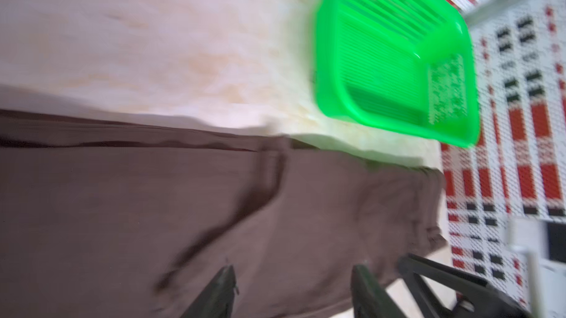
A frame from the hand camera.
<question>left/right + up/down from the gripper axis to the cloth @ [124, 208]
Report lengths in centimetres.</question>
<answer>left 16.3 cm, down 4.5 cm</answer>
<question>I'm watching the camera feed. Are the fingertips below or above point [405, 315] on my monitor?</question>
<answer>above</answer>
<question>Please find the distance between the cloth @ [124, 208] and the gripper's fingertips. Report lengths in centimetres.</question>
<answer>19.7 cm</answer>
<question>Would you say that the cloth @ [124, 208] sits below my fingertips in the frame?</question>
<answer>no</answer>
